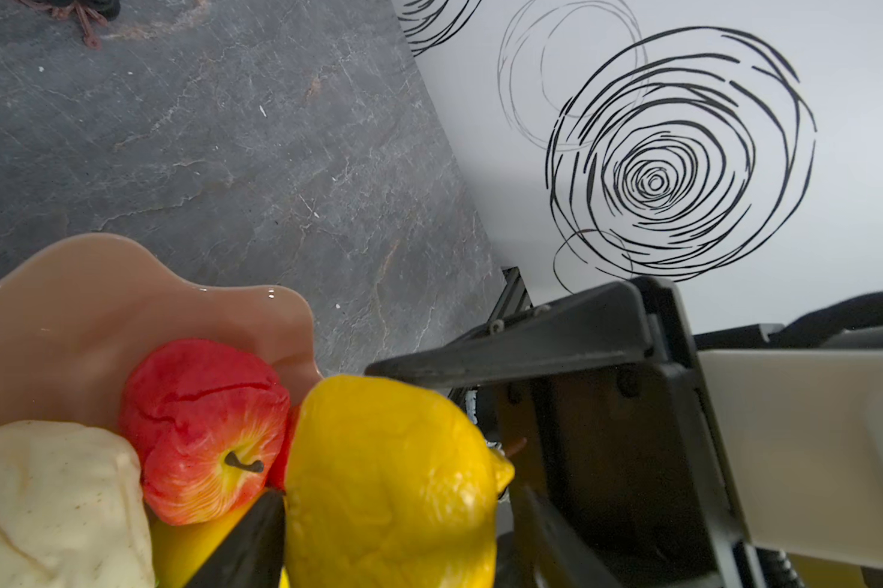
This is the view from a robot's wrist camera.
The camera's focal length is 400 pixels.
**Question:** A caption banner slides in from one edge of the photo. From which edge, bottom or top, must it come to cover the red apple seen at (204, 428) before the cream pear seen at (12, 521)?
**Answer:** Top.

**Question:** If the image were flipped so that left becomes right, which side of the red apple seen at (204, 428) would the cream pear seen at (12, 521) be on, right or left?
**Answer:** Right.

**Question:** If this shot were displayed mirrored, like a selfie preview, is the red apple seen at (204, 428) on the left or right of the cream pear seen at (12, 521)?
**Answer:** Left.

